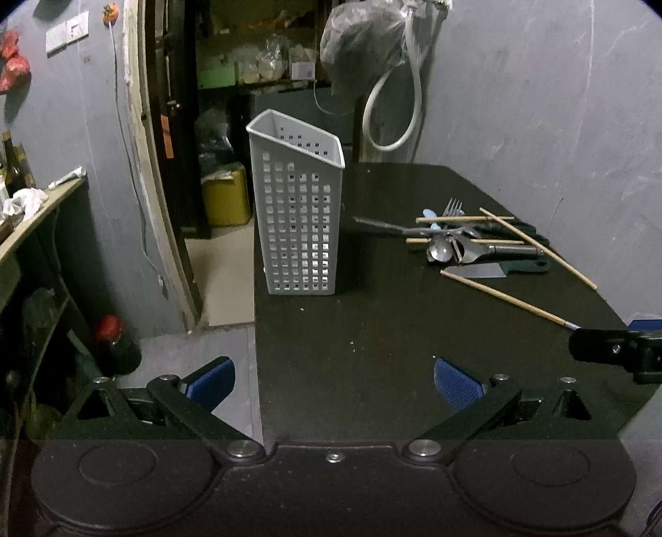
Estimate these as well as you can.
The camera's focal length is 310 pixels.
Estimate depth: the spot at <473, 238>. Reply in plain English.
Answer:
Approximately 0.418 metres.
How far away does the spot at <98, 132> sit from the point where this was shot? Reply in plain English.
Answer:
That's 0.655 metres.
The spot at <274, 366> is it farther from camera than the spot at <138, 313>? Reply YES or NO.
Answer:
NO
How far from the camera would you say the spot at <410, 340> is? Reply in plain English.
Answer:
Roughly 0.284 metres.
Could you estimate how far the spot at <86, 352> is from the camera? Reply in plain English.
Answer:
Maybe 0.936 metres.
Work out how far the spot at <246, 109> is from the camera's viewpoint. Reply in plain English.
Answer:
Roughly 1.631 metres from the viewpoint.
